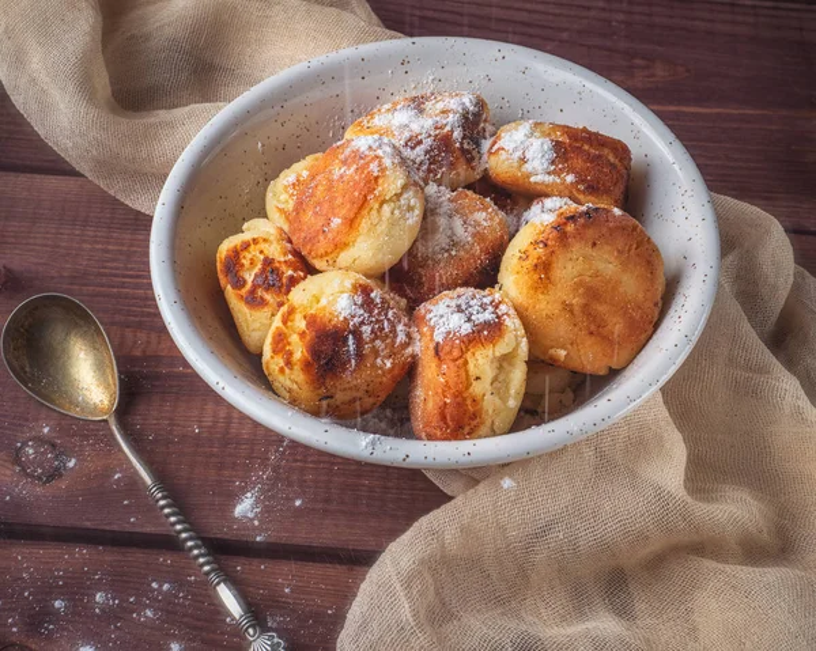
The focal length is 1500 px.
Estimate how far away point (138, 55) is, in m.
0.606
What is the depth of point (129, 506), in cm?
50.7
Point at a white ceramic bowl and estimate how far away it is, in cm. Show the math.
Location: (317, 124)
Opposite edges: (154, 222), (713, 222)
Apparent size = 713 - 154 = 559 px
Actual size ≈ 18.5 cm
Distance from the camera = focal length × actual size / apparent size = 1500 × 18.5 / 559 = 49.6 cm
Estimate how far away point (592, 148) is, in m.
0.487
